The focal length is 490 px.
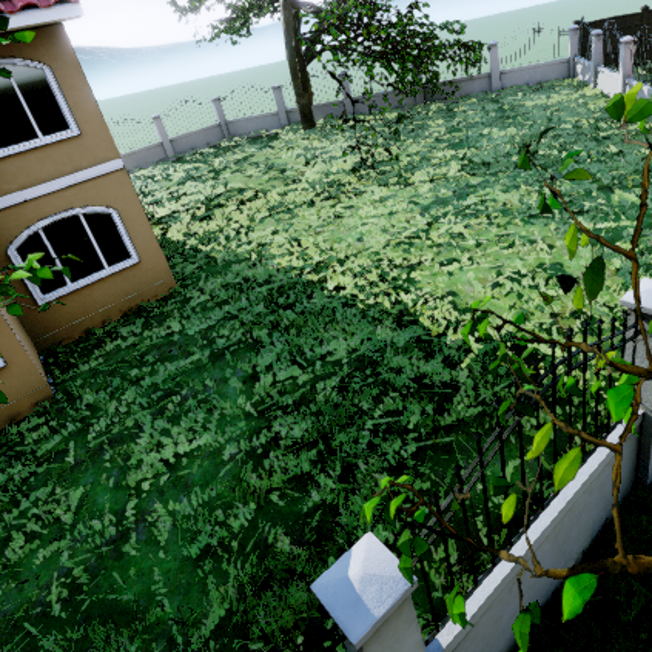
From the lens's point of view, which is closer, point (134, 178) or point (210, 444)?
point (210, 444)

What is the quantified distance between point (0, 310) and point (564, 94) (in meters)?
21.1

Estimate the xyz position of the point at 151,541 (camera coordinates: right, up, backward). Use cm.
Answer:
(-218, -269, -681)

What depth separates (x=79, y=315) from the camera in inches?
453

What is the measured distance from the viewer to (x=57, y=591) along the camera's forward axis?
6.34m

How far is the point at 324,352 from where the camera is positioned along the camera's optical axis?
8853 mm

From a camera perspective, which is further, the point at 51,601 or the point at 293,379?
the point at 293,379

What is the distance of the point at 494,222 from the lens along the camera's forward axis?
11.6 meters

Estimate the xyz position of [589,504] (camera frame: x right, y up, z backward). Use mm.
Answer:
(2639, -1752, -4976)

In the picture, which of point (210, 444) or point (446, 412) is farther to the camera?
point (210, 444)

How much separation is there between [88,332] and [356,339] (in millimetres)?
6545

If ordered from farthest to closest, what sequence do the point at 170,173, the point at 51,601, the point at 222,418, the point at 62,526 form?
the point at 170,173, the point at 222,418, the point at 62,526, the point at 51,601

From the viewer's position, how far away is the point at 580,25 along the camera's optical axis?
20.0m

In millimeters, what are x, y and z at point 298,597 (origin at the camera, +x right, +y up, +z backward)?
(-255, -2722, -5409)

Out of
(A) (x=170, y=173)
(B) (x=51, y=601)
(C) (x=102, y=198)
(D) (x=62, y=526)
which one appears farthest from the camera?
(A) (x=170, y=173)

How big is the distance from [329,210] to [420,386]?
338 inches

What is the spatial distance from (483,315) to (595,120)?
17.0 metres

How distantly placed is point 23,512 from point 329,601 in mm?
6372

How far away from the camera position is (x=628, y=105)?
160 cm

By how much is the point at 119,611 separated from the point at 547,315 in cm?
735

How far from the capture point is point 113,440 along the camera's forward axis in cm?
846

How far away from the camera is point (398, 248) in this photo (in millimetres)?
11726

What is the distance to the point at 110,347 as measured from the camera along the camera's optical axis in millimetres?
10823
